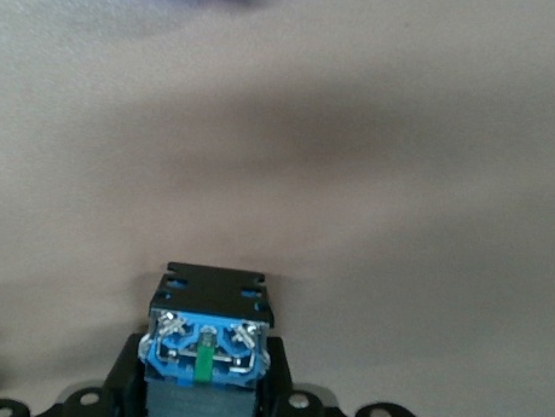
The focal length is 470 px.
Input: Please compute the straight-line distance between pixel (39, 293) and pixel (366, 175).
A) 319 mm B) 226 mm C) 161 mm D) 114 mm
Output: D)
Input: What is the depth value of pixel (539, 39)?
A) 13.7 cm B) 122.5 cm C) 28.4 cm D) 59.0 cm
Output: A)
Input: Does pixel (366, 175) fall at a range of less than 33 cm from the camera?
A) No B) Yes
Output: B)
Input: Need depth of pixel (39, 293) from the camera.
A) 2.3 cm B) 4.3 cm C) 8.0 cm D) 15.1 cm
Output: D)
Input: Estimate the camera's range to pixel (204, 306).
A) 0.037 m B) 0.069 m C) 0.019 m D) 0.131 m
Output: D)
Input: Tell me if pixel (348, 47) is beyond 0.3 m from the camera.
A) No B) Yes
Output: A)
